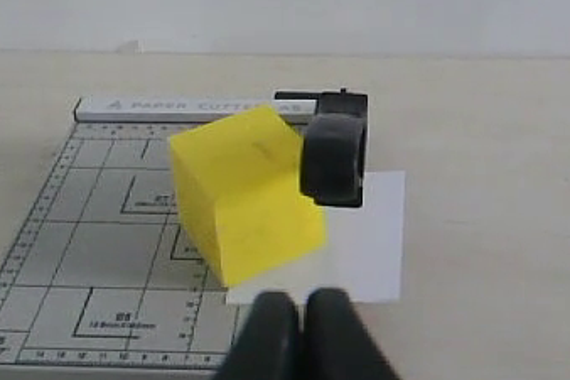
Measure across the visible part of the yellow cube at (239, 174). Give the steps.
Actual span ≈ 8.3 cm
Opposite edges: (220, 118), (270, 267)
Span in the image = √((270 − 220)² + (267 − 118)²) = 157 px
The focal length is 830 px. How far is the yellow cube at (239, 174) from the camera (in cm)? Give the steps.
Distance from the camera = focal length × actual span ÷ span in the image = 830 × 8.3 ÷ 157 = 43.9 cm
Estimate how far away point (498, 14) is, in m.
0.668
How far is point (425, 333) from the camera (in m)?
0.449
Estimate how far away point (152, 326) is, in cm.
41.1
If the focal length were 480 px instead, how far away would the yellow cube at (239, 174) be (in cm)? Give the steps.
Distance from the camera = focal length × actual span ÷ span in the image = 480 × 8.3 ÷ 157 = 25.4 cm
